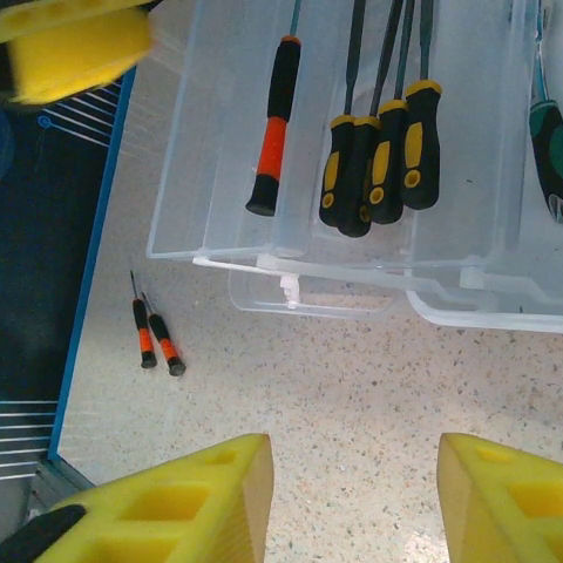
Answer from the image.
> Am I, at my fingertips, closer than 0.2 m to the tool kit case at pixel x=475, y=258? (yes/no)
Yes.
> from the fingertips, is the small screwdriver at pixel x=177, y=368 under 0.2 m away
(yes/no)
No.
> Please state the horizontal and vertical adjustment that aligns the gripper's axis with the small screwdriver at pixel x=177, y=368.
0.174 m to the left, then 0.207 m down.
